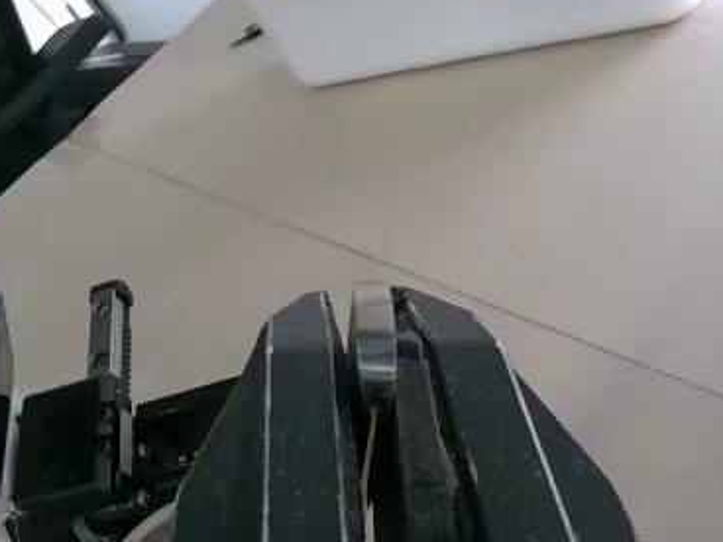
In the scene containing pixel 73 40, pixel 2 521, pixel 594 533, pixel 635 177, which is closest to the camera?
pixel 594 533

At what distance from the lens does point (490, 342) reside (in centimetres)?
7.9

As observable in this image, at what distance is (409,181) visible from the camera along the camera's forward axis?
42.5cm

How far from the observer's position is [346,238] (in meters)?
0.41

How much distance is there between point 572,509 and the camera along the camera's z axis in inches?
2.47

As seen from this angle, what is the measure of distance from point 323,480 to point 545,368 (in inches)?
10.42

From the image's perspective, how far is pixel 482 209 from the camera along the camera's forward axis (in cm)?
38.7

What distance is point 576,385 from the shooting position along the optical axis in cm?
30.4

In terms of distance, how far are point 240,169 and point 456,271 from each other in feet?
0.65

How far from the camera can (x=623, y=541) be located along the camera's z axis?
2.44 inches

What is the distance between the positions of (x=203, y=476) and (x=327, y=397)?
0.043ft

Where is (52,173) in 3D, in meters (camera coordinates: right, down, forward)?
(-0.268, -0.085, 0.649)

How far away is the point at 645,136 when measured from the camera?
376 millimetres

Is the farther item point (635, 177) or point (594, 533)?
point (635, 177)

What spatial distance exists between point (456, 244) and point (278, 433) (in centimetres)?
31.8

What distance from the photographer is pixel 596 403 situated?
0.30m

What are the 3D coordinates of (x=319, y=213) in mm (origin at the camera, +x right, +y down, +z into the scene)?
(-24, -33, 437)

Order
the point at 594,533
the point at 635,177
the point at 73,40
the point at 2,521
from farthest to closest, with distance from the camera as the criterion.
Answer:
the point at 73,40 → the point at 635,177 → the point at 2,521 → the point at 594,533

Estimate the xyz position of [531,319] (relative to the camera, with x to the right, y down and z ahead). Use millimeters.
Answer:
(70, 20, 332)

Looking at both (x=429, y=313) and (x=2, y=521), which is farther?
(x=2, y=521)

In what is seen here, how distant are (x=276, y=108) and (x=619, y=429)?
0.35m

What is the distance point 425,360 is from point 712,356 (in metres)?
0.24

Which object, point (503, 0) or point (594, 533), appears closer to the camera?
point (594, 533)
